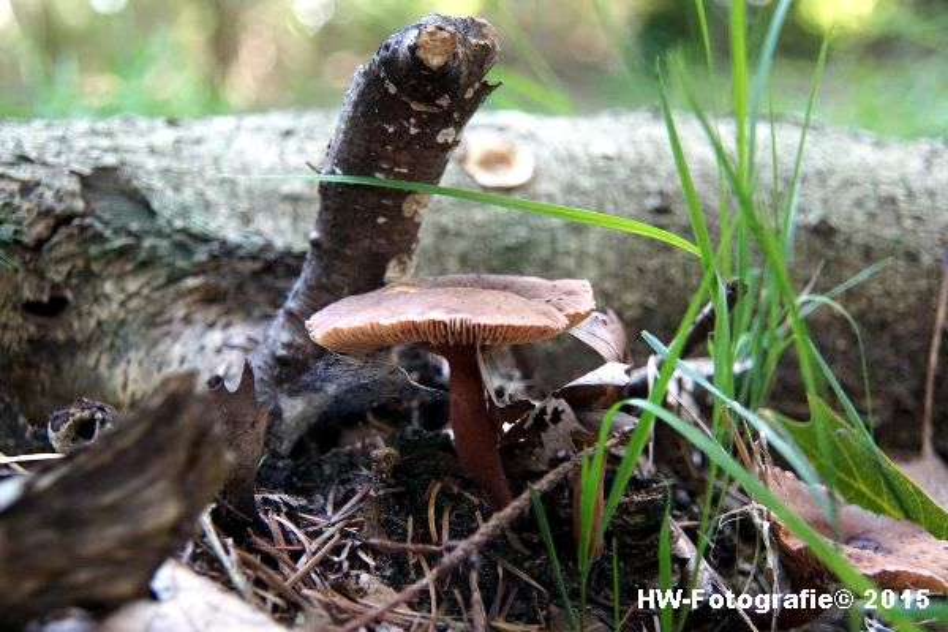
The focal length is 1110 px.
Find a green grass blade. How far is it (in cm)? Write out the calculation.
Location: (514, 203)
Opposite edges: (225, 174), (694, 245)
Size in the image = √((694 − 225)² + (245 − 174)²) = 474 px
Actual size ≈ 9.1 cm
Distance from the camera = focal length × actual size ÷ size in the image = 1110 × 9.1 ÷ 474 = 21.3 cm
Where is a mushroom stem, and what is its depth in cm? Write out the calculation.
Location: (474, 425)
Opposite edges: (454, 346), (496, 509)
Size in the image = √((496 − 454)² + (509 − 346)²) = 168 px
Actual size ≈ 3.5 cm
Distance from the camera = focal length × actual size ÷ size in the image = 1110 × 3.5 ÷ 168 = 23.1 cm
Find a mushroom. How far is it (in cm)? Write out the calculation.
Location: (458, 342)
Opposite edges: (313, 316), (582, 319)
Size in the image = √((582 − 313)² + (319 − 316)²) = 269 px
Actual size ≈ 5.2 cm
Distance from the camera = focal length × actual size ÷ size in the image = 1110 × 5.2 ÷ 269 = 21.5 cm
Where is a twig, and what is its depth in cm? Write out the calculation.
Location: (934, 364)
Opposite edges: (923, 457), (947, 250)
Size in the image = √((947 − 923)² + (457 − 250)²) = 208 px
Actual size ≈ 5.9 cm
Distance from the camera = focal length × actual size ÷ size in the image = 1110 × 5.9 ÷ 208 = 31.5 cm
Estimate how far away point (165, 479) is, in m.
0.161
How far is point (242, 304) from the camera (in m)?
0.304
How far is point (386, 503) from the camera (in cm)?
22.9
